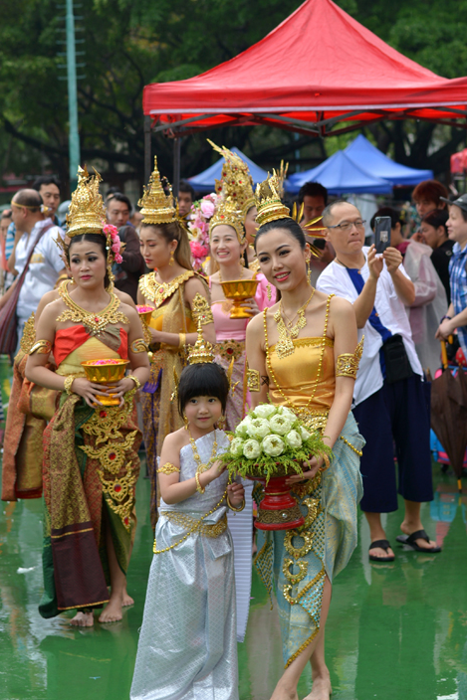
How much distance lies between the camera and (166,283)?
5.40 m

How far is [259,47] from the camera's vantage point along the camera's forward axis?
328 inches

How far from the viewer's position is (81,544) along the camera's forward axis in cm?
448

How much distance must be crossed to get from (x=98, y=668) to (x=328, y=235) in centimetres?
238

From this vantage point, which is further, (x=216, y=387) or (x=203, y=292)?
(x=203, y=292)

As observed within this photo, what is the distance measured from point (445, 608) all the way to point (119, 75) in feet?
81.4

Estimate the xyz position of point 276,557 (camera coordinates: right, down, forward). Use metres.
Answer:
(0.16, 0.75, 3.59)

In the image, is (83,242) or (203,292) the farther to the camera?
(203,292)

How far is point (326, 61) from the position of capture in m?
7.84

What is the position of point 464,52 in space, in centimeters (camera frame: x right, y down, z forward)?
(478, -617, 2052)

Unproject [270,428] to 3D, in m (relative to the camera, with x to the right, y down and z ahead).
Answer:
(0.12, 0.26, 3.31)

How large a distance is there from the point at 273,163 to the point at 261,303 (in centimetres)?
2390

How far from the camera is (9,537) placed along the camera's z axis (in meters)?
6.07

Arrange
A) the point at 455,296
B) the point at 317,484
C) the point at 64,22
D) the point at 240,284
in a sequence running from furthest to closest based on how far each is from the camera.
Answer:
the point at 64,22
the point at 455,296
the point at 240,284
the point at 317,484

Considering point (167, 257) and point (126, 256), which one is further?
point (126, 256)

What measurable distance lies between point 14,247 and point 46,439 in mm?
4338

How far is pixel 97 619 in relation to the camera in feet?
15.4

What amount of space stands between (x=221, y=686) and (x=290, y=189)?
19956 millimetres

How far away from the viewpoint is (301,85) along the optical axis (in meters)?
7.27

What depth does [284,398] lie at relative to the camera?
145 inches

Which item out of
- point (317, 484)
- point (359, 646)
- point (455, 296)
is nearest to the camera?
point (317, 484)

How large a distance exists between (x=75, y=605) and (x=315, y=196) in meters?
3.81

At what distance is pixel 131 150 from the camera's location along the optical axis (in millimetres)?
28309
